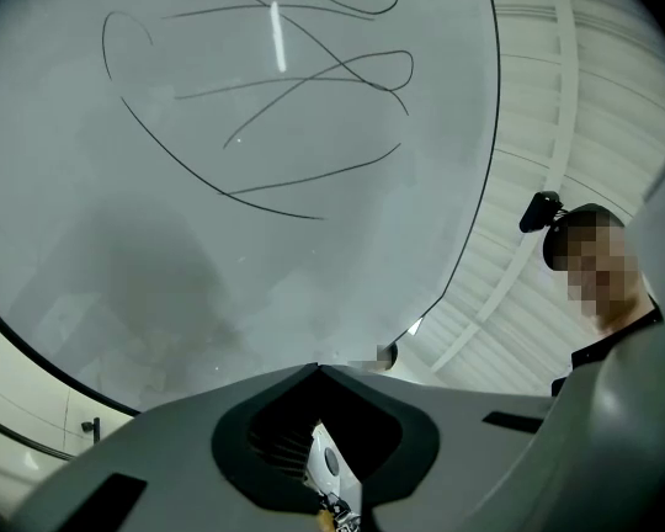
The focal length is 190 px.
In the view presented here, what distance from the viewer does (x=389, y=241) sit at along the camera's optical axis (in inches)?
11.11

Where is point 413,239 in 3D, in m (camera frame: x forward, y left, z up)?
(0.324, -0.146, 0.048)

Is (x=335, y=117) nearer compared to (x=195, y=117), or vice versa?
(x=195, y=117)

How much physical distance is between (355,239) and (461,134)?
0.935ft

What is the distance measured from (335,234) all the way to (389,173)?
3.98 inches

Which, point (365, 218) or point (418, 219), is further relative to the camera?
point (418, 219)

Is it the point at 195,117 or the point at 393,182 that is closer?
the point at 195,117

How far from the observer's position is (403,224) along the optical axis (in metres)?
0.281

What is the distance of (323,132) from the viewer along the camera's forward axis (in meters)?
0.138

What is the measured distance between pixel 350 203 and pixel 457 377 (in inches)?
139.78

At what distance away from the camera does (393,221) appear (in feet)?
0.852

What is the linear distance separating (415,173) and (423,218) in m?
0.098

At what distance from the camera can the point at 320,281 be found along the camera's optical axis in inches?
9.18

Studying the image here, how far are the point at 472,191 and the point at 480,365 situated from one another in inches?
109.05

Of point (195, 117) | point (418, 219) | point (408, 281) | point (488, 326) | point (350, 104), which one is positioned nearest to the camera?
point (195, 117)

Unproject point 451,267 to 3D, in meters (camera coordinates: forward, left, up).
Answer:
(0.594, -0.415, -0.005)

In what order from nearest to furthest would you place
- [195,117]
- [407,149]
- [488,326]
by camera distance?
1. [195,117]
2. [407,149]
3. [488,326]

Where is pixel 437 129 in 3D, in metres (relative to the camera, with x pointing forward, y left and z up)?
(0.219, -0.155, 0.198)

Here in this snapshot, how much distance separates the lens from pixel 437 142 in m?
0.232

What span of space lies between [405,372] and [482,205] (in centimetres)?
257.5

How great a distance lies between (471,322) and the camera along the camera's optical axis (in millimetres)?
1779

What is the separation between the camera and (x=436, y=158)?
0.249 m

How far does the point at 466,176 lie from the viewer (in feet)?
1.086
